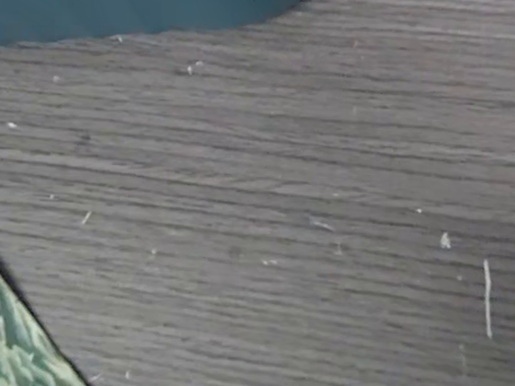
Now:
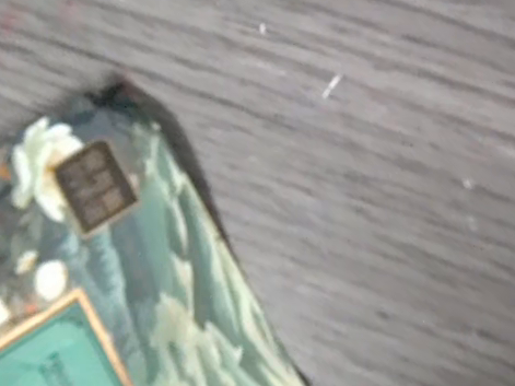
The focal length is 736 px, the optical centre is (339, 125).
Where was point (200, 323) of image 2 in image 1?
[9, 345]
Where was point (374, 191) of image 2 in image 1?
[109, 265]
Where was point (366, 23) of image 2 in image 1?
[102, 185]
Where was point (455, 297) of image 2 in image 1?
[151, 310]
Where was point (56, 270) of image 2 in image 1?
out of view
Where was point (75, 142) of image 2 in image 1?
out of view
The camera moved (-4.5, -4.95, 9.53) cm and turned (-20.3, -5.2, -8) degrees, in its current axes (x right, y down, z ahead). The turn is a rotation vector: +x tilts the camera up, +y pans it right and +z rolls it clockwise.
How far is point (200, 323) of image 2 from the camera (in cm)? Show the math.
Match in image 1: (9, 345)
Lens distortion: small, but non-square pixels can throw off triangulation
Estimated depth ≈ 9.8 cm
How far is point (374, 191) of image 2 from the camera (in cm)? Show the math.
Match in image 1: (109, 265)
Lens distortion: small, but non-square pixels can throw off triangulation
Estimated depth ≈ 9.5 cm
